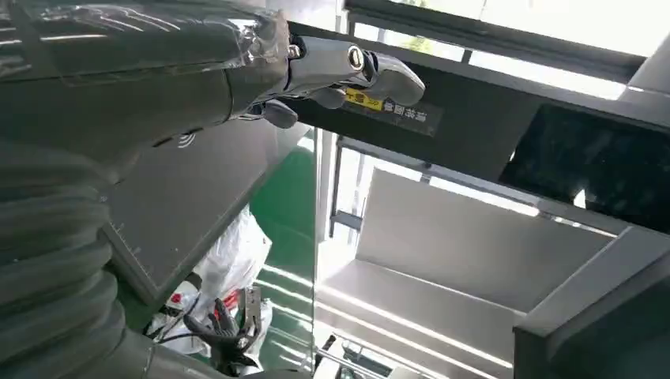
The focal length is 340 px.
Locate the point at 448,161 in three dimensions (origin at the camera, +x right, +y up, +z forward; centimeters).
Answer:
(15.1, 4.1, 47.3)

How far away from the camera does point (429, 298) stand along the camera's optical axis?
11.659 feet

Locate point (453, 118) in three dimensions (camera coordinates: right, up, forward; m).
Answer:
(0.144, 0.092, 0.428)

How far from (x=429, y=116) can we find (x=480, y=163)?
0.308 feet

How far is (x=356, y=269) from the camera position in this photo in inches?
149.73

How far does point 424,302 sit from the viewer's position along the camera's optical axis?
3.546 metres

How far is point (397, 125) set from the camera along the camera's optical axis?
0.470 m

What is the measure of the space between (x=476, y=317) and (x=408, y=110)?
137.99 inches

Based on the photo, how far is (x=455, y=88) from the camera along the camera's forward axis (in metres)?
0.402

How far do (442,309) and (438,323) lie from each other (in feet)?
0.475

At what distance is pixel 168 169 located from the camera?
413 mm

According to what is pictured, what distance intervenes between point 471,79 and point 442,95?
3.9 cm

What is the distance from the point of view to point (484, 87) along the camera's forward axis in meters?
0.388

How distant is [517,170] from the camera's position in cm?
43.2

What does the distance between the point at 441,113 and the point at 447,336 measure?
340.8 centimetres

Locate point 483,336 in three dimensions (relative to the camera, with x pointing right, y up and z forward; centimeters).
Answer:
(140.9, -143.2, 329.0)

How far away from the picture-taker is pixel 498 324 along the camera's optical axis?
3.323 m

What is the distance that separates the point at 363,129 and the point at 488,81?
0.597 ft
